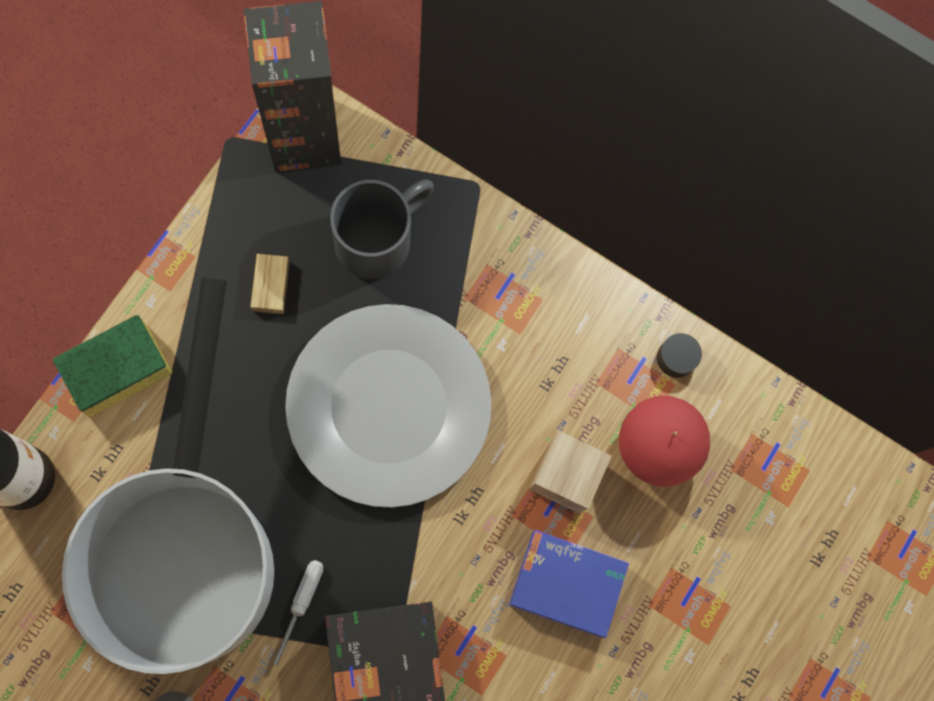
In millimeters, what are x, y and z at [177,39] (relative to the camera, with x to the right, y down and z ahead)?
(-514, -552, 2245)

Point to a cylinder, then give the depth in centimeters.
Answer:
[679, 355], 120.3 centimeters

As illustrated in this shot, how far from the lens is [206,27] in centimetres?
225.3

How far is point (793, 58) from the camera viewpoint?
124.6 cm

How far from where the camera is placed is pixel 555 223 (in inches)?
80.02

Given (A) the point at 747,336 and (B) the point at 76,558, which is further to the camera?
(A) the point at 747,336

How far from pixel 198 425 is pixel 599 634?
0.403 m

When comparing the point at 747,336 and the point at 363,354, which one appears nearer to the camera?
the point at 363,354

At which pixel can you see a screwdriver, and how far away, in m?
(302,600), 1.145 m

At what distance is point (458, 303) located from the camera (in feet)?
4.024

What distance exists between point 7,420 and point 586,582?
4.191ft

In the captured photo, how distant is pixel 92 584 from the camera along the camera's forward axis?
3.737 feet

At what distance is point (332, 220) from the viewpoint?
1157 millimetres

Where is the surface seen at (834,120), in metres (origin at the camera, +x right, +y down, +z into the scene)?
(0.378, -0.236, 1.299)

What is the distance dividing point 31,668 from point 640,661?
550 millimetres

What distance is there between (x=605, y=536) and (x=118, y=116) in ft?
4.556

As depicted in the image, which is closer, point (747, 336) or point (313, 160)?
point (313, 160)

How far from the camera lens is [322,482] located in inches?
45.91

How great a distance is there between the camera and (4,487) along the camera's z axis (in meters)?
1.049
